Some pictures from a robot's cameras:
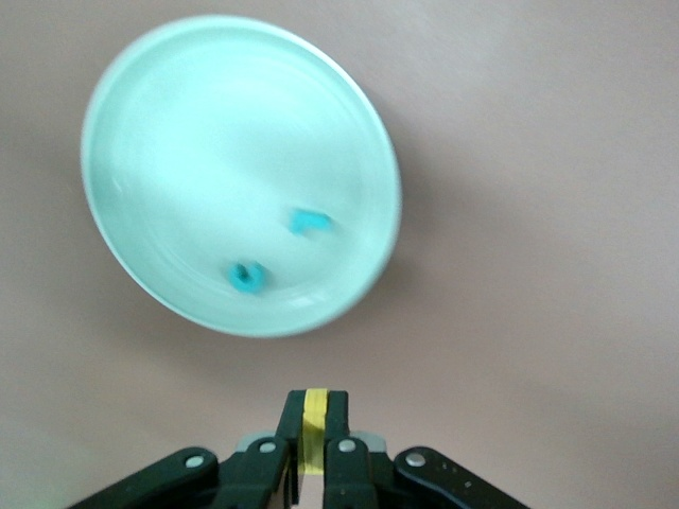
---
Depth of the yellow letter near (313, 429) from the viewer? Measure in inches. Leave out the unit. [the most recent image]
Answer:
5.4
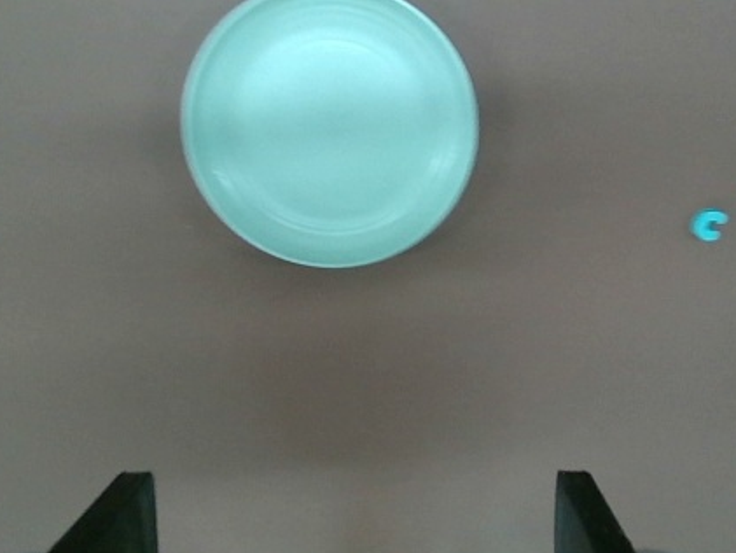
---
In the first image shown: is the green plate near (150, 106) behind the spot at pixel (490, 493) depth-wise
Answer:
yes
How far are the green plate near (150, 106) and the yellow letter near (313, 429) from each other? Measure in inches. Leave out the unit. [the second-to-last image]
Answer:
8.5
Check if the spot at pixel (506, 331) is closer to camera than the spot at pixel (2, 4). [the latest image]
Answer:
no
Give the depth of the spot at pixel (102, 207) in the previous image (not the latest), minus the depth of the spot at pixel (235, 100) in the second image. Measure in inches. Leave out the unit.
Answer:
-7.9
